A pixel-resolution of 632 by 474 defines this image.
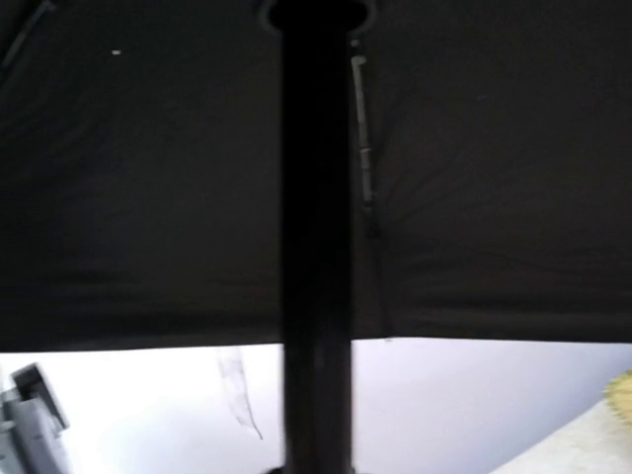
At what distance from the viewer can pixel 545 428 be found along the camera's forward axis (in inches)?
27.57

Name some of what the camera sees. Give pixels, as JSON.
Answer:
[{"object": "shaft", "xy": [316, 296]}, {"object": "dark underside", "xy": [149, 197]}]

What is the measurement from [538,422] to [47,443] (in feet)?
2.172

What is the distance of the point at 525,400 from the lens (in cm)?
70.0

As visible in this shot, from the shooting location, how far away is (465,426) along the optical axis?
0.681 m

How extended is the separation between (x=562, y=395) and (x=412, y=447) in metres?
0.256

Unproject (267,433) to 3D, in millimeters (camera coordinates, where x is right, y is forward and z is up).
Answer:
(-58, 634, -256)

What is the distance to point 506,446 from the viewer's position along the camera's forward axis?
0.688 m

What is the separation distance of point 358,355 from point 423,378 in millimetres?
100

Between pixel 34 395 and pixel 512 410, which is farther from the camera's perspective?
pixel 512 410

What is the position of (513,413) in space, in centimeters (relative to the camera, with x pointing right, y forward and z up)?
(30.1, 69.5, -26.1)

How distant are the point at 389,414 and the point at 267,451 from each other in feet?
0.569

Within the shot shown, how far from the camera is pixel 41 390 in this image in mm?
392

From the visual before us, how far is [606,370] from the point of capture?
28.65 inches

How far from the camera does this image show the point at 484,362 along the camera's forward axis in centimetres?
69.4

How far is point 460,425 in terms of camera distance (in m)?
0.680

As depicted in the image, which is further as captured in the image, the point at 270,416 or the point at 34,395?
the point at 270,416
